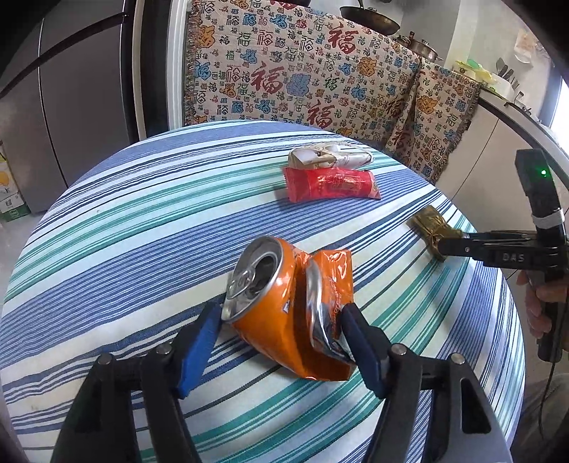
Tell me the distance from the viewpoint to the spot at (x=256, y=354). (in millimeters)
114
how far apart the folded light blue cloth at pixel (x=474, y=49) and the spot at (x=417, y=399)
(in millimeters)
Can't see any folded light blue cloth.
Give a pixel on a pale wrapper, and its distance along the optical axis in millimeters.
(x=329, y=159), 189 mm
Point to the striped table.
(x=142, y=221)
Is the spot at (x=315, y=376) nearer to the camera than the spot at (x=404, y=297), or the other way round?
spot at (x=315, y=376)
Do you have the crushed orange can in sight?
Yes.
